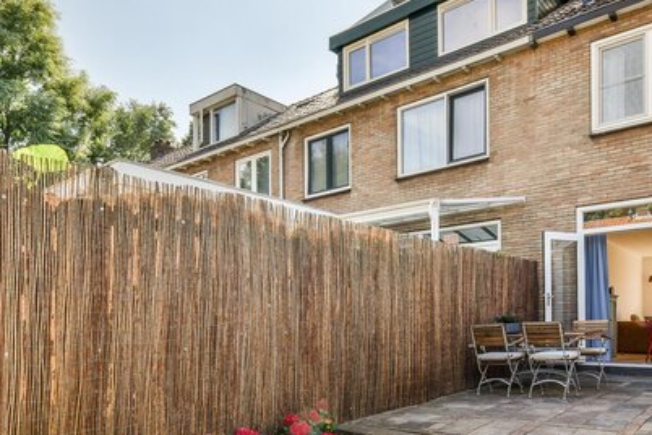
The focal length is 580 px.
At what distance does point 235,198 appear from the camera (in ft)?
15.2

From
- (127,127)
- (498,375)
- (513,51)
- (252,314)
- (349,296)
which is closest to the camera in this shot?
(252,314)

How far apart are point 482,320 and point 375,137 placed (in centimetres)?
546

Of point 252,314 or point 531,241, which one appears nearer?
point 252,314

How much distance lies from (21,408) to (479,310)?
19.7ft

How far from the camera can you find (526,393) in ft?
23.8

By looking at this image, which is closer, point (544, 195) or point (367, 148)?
point (544, 195)

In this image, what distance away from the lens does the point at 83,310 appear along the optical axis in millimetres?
3602

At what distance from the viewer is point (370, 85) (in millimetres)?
13205

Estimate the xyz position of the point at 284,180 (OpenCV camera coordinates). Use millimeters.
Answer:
(-1002, -889, 14129)

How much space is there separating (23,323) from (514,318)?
22.5ft

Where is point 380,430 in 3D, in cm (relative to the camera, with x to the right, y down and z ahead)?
(51, 198, 532)

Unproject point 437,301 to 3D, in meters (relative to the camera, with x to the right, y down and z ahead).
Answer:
(1.37, 1.03, 7.06)

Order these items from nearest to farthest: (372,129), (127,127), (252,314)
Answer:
(252,314), (372,129), (127,127)

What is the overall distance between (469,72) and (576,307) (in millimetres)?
4676

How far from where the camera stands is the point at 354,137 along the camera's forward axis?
12700 mm

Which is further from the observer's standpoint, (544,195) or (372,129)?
(372,129)

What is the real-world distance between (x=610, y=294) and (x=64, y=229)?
1032 cm

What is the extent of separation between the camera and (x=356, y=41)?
1378 centimetres

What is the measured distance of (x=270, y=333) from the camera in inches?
193

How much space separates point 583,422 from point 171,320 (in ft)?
13.0

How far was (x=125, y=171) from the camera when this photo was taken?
597 centimetres

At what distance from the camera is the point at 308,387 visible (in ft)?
17.2
